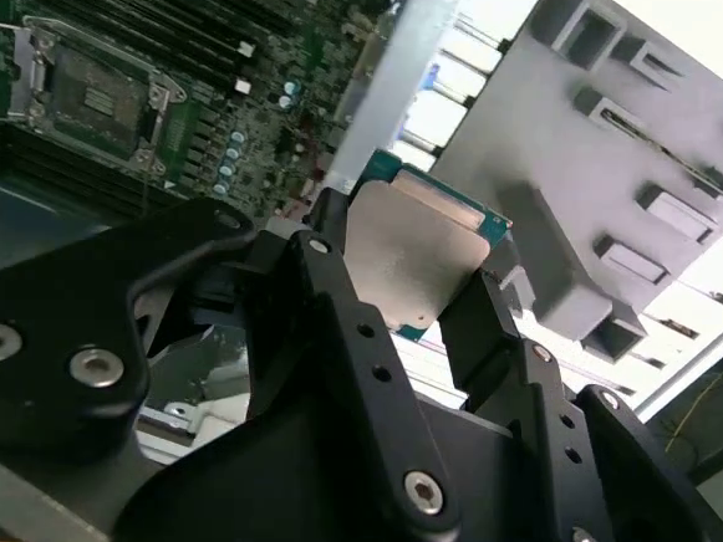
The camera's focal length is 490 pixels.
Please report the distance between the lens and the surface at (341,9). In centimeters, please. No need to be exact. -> Roughly 29 cm
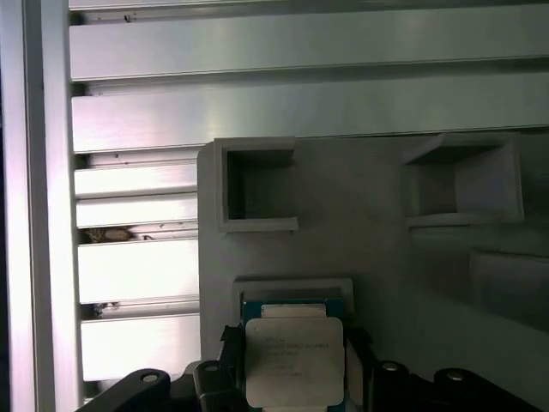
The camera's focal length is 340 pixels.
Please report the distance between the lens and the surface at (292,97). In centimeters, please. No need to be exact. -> Roughly 18 cm
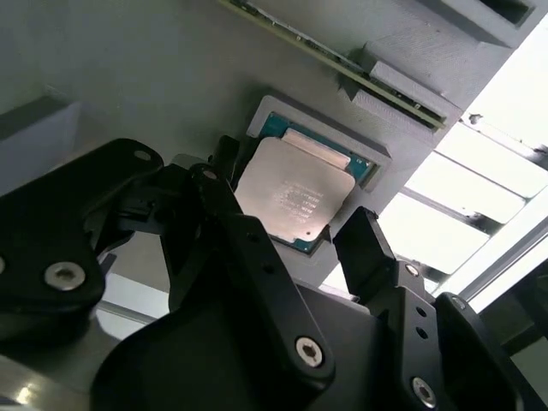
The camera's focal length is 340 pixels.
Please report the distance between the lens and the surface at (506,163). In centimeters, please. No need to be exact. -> Roughly 15 cm
